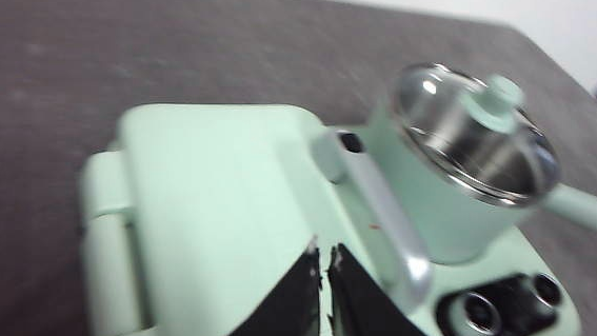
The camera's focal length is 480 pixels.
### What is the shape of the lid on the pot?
The lid is round.

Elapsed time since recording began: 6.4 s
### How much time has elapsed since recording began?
The elapsed time since recording began is 6.4 s.

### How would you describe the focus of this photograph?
Soft and somewhat blurry.

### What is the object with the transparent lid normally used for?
It is normally used for cooking or heating food.

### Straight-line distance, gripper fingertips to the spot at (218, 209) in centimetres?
Approximately 19.8 cm

